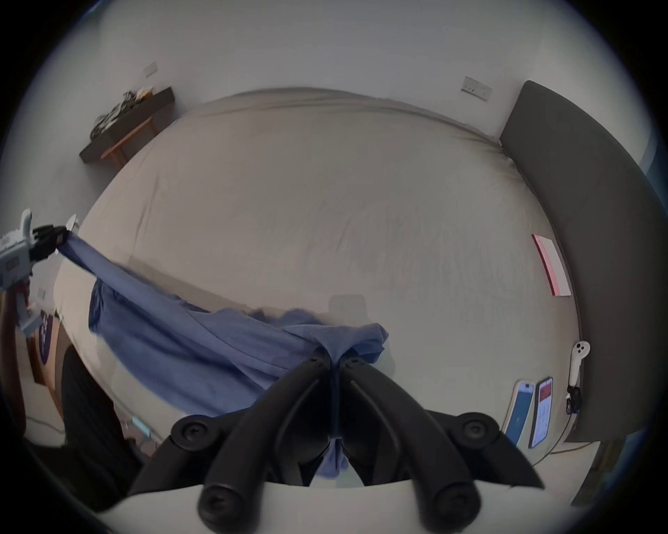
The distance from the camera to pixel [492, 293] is 316 mm.
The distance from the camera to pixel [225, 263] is 320 mm.
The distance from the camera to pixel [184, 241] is 338 mm.
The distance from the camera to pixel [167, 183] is 432 mm.
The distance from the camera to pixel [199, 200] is 393 mm.
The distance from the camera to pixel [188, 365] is 216 mm.
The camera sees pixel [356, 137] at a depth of 540 mm.
